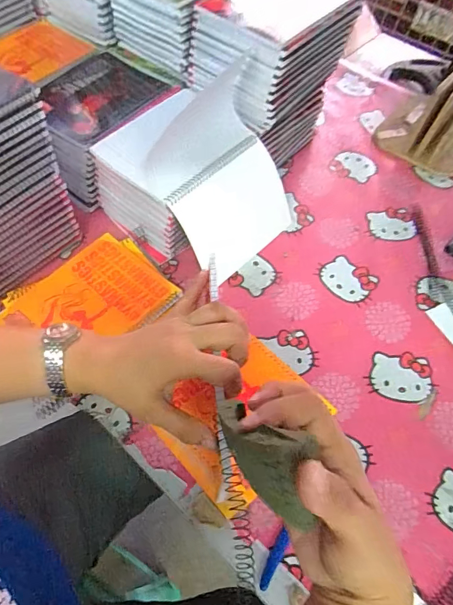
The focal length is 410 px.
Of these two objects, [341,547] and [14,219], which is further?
[14,219]

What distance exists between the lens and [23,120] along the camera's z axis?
1.526 ft

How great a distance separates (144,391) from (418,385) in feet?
1.325

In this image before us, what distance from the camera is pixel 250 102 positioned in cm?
63.0

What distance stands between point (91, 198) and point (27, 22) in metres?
0.377

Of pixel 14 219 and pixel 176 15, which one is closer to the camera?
pixel 14 219

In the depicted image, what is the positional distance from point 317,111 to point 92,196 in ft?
1.379

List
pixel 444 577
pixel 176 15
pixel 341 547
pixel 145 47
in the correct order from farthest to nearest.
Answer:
1. pixel 145 47
2. pixel 176 15
3. pixel 444 577
4. pixel 341 547

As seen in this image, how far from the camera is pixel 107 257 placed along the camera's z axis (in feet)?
1.836

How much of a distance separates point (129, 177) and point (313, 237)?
306 millimetres

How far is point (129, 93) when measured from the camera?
0.671 metres

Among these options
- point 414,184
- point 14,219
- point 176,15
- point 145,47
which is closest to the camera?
point 14,219

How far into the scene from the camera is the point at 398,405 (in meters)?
0.542

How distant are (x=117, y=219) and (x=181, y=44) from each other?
26.9cm

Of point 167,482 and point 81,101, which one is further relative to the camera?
point 81,101

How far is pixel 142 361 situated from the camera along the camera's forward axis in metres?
0.309

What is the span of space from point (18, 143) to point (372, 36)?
5.122 feet

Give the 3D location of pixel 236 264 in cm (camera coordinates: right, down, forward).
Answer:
(1.1, -5.4, 63.1)

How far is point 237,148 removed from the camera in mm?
621

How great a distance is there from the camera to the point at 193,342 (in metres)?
0.315

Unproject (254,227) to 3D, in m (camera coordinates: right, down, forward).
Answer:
(0.038, -0.112, 0.654)

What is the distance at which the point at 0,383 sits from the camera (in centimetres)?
31.2

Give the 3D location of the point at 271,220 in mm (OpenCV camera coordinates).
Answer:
(66, -125, 673)
